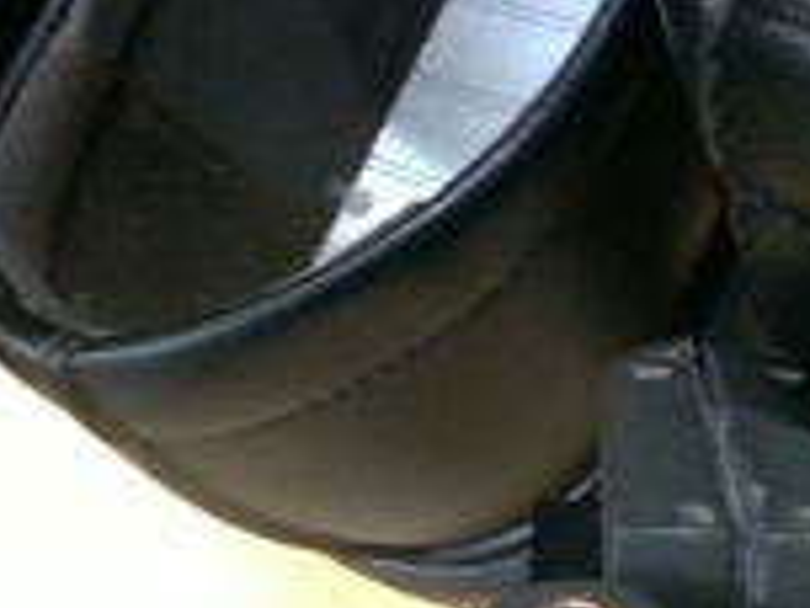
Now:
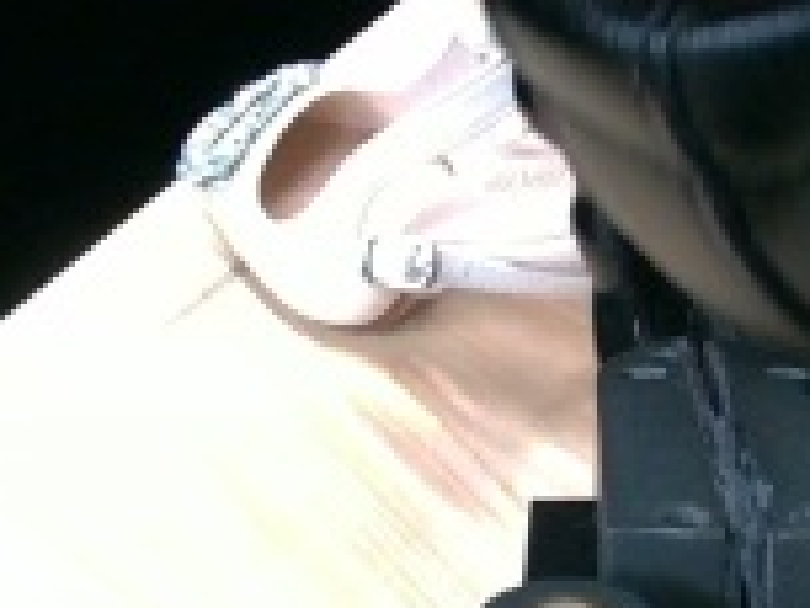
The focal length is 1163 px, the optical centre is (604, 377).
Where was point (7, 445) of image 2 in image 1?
hidden
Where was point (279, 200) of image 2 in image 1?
hidden
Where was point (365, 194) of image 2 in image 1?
hidden
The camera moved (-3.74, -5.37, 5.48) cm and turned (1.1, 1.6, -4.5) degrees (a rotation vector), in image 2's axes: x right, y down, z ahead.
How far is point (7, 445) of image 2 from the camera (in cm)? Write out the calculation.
Same point in image 1: hidden, so can't triangulate
Depth ≈ 39.3 cm
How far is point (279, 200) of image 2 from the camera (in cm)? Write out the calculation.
Same point in image 1: hidden, so can't triangulate
Depth ≈ 38.3 cm
